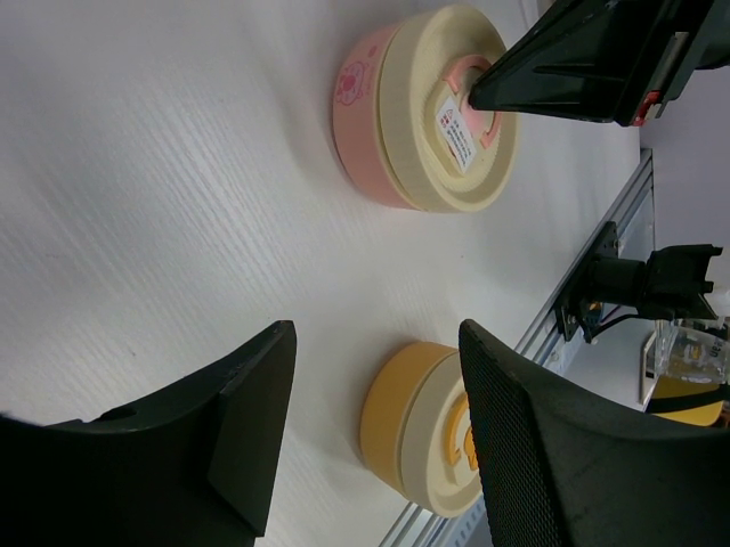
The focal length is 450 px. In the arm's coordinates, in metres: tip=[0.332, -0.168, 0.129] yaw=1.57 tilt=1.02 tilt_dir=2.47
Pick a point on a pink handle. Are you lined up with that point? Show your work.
Pink handle: at (470, 62)
Going straight down, the gripper lands at: (218, 289)
Offset right in the image ~ 0.126 m
Offset up in the image ~ 0.123 m
Image right, in the arm's axes = (cos(yaw), sin(yaw)) = (cos(1.57), sin(1.57)) = (0.001, 1.000)
Image up, in the arm's axes = (-sin(yaw), cos(yaw)) = (-1.000, 0.001)
Move = offset right * image right + offset up * image up = 0.126 * (0.001, 1.000) + 0.123 * (-1.000, 0.001) = (-0.123, 0.126) m
Goal = tip + move = (0.332, -0.168) + (-0.123, 0.126) = (0.209, -0.042) m
Length of the move = sqrt((-0.123)**2 + 0.126**2) = 0.176 m
Lined up (within 0.02 m)? 0.176 >= 0.02, so no
